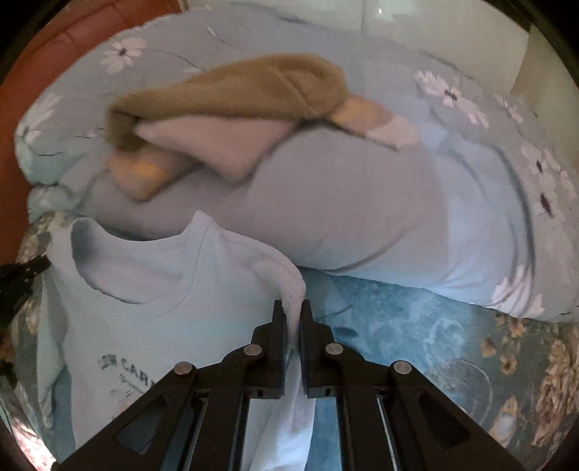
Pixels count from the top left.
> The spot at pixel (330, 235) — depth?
8.3 inches
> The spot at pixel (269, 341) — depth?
3.5 inches
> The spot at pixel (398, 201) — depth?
8.0 inches
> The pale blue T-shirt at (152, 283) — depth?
6.1 inches
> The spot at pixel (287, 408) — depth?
4.8 inches
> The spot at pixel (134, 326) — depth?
5.6 inches
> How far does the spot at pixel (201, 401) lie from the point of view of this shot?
2.4 inches
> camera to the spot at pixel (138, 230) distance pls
9.3 inches
